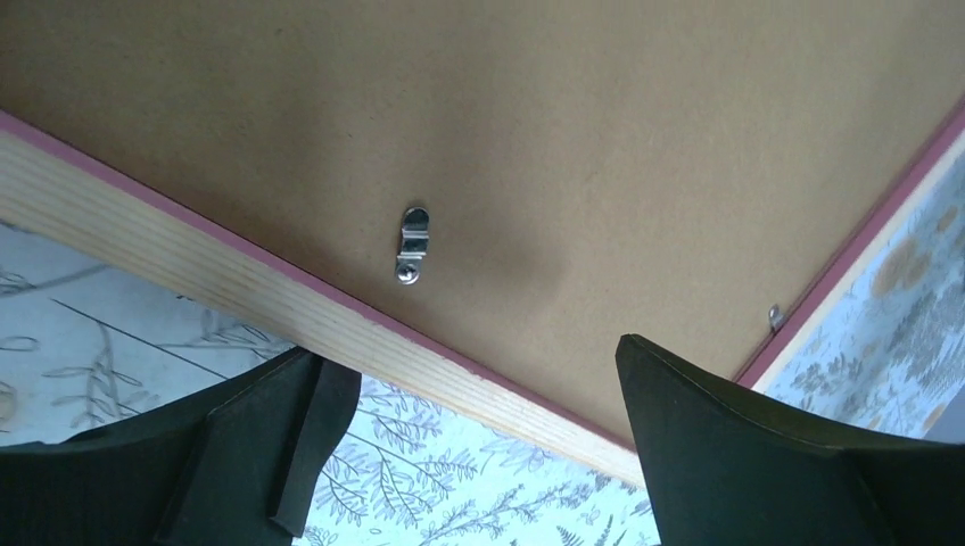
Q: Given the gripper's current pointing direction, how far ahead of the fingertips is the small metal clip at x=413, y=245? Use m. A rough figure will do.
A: around 0.02m
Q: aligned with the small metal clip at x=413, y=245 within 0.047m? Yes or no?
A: yes
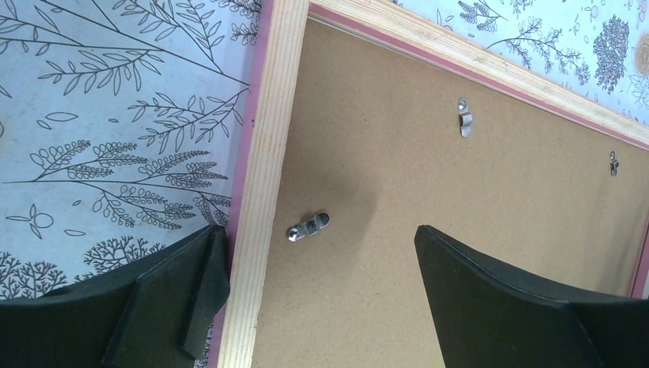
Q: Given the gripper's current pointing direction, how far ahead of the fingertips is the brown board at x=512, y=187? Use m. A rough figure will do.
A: around 0.07m
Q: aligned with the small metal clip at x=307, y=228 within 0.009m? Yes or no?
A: no
